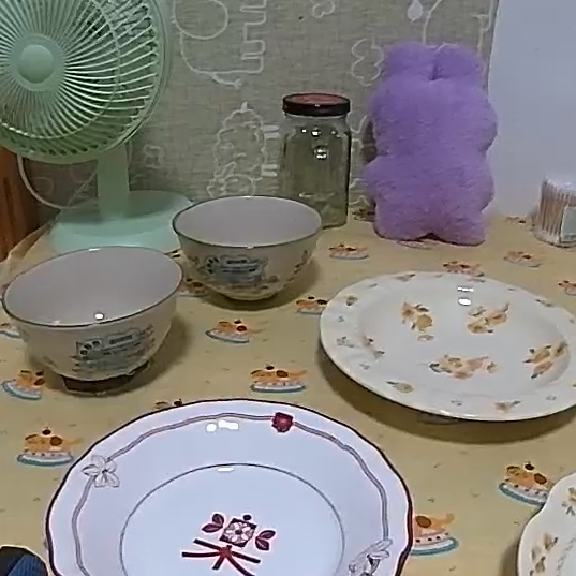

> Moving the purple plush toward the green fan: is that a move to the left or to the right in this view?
left
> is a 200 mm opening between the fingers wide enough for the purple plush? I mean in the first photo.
Yes
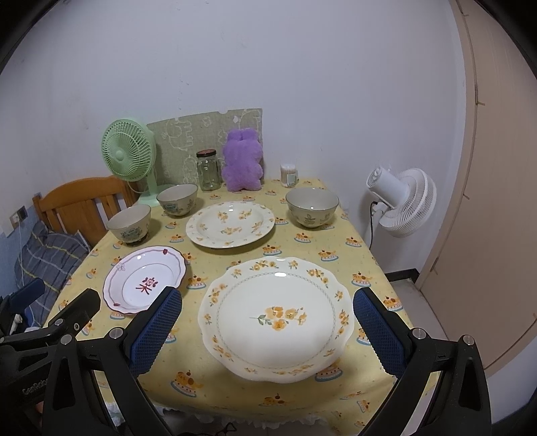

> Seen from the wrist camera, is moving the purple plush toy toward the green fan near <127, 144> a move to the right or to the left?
left
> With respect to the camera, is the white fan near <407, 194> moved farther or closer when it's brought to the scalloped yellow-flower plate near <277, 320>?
closer
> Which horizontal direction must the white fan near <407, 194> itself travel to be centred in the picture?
left
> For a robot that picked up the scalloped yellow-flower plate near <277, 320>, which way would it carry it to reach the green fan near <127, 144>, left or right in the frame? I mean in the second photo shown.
left
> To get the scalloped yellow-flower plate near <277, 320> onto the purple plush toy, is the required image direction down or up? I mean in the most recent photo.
up
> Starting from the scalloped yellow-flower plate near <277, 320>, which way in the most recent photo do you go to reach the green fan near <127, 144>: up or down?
up
